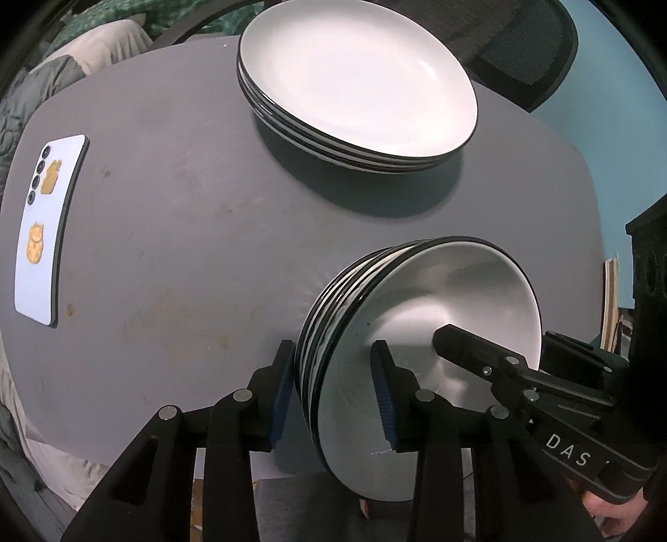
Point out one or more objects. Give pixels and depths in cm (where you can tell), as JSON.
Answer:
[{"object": "grey table", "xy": [167, 234], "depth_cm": 13.8}, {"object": "phone", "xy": [46, 229]}]

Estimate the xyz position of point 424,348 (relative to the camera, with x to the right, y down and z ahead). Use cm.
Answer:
(5.0, 3.7, 12.9)

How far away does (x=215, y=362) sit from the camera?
0.146 meters

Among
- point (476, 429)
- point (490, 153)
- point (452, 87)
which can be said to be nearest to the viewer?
point (476, 429)

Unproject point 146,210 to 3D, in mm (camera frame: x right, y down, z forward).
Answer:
(-123, -47, 133)

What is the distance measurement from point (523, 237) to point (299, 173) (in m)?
0.230

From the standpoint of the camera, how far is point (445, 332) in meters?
0.120

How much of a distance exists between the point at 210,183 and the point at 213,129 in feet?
0.142

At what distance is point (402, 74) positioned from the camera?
6.24 inches

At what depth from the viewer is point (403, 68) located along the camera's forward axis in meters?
0.157

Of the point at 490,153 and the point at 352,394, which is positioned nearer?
the point at 352,394

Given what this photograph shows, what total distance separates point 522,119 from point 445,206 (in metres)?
0.238

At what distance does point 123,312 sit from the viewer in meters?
0.130

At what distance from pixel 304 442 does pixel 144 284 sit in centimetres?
15.7

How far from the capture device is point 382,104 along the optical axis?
16.0 cm

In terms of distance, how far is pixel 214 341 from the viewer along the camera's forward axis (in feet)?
0.480

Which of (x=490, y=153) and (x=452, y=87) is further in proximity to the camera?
(x=490, y=153)

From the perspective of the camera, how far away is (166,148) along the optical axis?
0.439 feet
